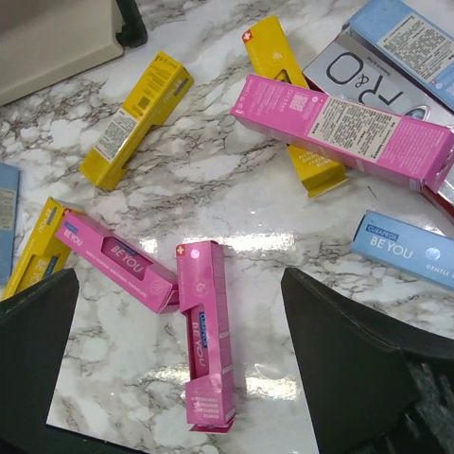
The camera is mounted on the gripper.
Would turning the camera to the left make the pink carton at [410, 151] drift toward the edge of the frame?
yes
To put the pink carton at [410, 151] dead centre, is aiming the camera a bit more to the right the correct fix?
yes
